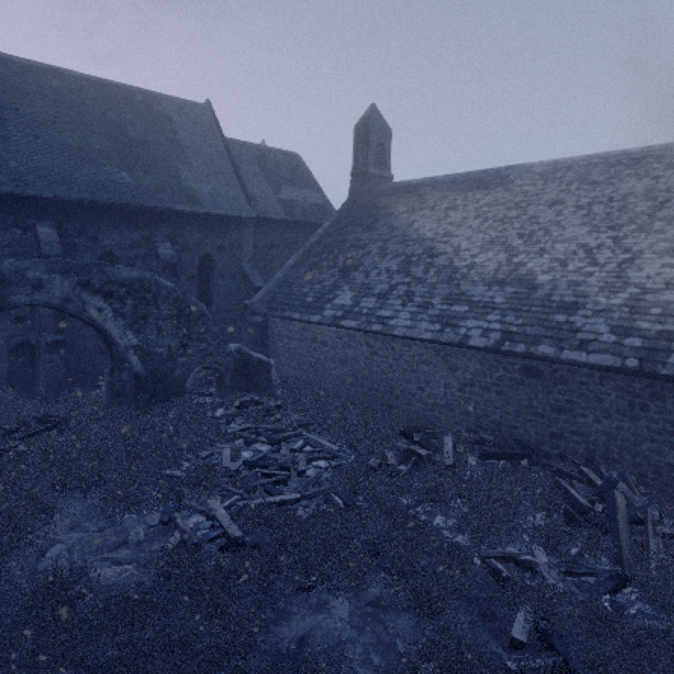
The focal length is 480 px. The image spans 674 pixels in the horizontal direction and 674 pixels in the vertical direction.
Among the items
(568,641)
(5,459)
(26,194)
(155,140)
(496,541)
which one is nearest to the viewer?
(568,641)

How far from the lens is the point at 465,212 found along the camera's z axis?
60.2ft

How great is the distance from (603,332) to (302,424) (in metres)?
8.47

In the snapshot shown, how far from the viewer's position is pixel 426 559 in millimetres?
8251

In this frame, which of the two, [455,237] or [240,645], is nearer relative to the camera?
[240,645]

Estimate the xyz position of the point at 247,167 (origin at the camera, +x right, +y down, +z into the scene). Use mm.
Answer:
(-4787, -9106, 24812)

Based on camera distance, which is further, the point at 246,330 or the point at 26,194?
the point at 246,330

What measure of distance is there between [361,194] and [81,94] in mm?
13445

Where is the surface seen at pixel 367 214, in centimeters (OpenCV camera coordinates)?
(139, -582, 2229)

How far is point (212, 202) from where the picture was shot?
21.2 metres

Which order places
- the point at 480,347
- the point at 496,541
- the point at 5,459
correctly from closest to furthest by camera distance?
the point at 496,541
the point at 5,459
the point at 480,347

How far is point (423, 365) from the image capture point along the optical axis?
15.1 m

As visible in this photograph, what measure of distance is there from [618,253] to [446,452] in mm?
7167

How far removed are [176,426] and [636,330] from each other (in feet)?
40.3

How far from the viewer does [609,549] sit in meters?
9.05

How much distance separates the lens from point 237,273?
22435 millimetres

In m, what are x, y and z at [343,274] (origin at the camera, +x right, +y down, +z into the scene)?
(0.21, -2.61, 19.62)

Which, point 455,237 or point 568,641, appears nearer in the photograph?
point 568,641

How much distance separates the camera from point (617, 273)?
12.9m

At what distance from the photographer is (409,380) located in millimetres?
15559

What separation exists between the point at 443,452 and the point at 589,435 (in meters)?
3.37

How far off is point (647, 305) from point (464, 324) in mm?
4445

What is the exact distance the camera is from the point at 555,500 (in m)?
10.4
